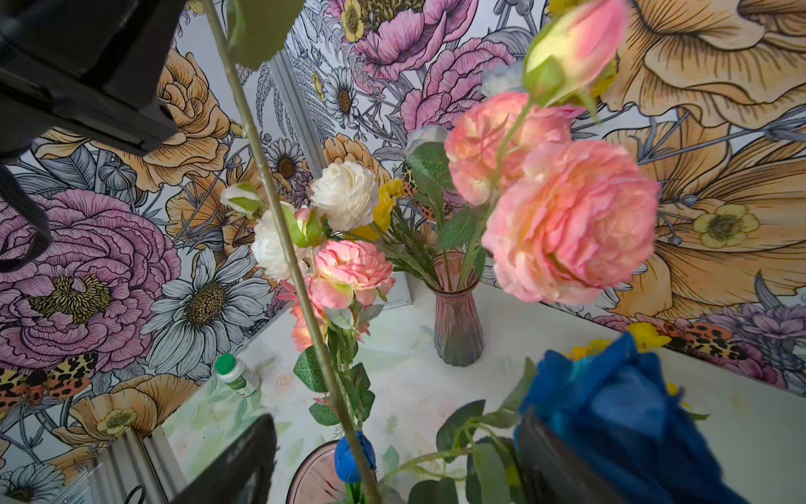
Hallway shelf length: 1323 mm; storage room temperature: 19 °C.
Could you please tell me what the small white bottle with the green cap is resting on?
The light-coloured table surface
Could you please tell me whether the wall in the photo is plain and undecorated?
No, the wall is covered in a colourful floral pattern.
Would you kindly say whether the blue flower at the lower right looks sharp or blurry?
It looks blurry
The back vase at <457, 314>: nearer than 1 m to the end effector's fingertips?
Yep
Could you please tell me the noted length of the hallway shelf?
1323 mm
